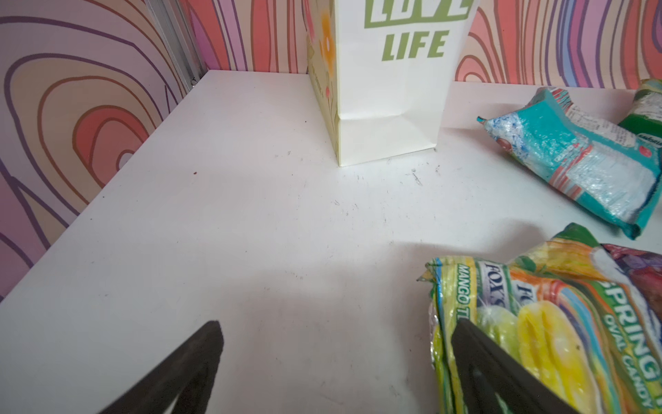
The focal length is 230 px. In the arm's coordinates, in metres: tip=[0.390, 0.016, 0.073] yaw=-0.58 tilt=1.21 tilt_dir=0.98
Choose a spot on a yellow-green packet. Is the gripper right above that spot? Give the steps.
Yellow-green packet: pixel (537, 322)
Spot straight below the gripper: (329, 364)
Error right in the picture ≈ 0.100 m
Error up in the picture ≈ 0.008 m
Picture right, in the arm's axes = (cos(yaw), sin(yaw)) = (cos(-0.58), sin(-0.58)) = (0.836, -0.548)
Picture up, in the arm's axes = (-sin(yaw), cos(yaw)) = (0.548, 0.836)
Move = error right * picture right + error up * picture up = 0.100 * (0.836, -0.548) + 0.008 * (0.548, 0.836) = (0.088, -0.048) m
Goal = tip + move = (0.390, 0.016) + (0.088, -0.048) = (0.478, -0.032) m
Distance to move = sqrt(0.088^2 + (-0.048)^2) = 0.100 m
Lined up (within 0.02 m)? 0.100 >= 0.02, so no
